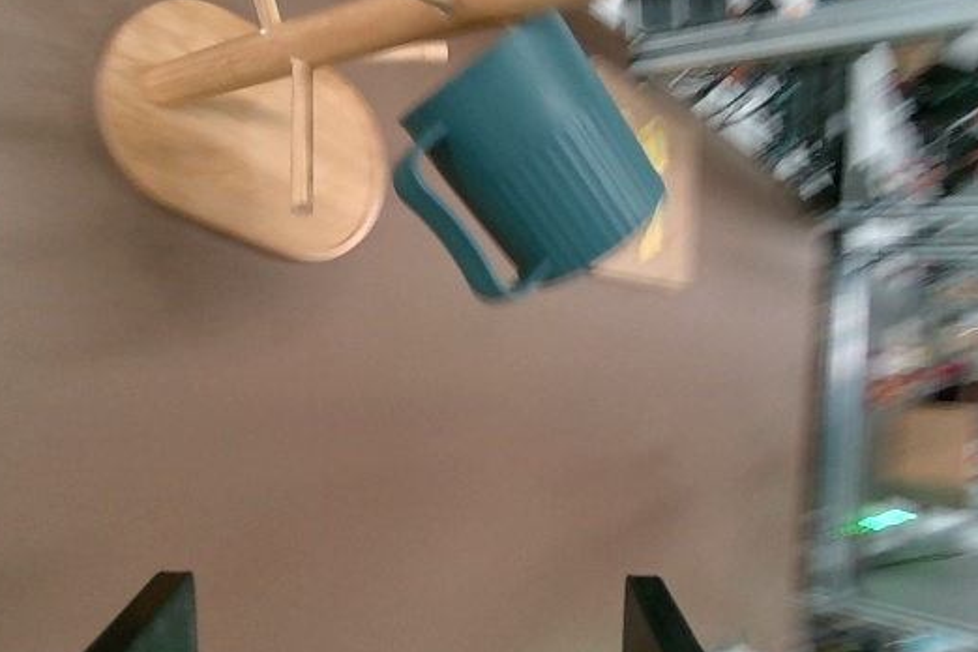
the handle located at [413, 190]–the teal cup located at [525, 133] distance	2 inches
the handle located at [413, 190] distance to camera	11 inches
object width the teal cup	4 inches
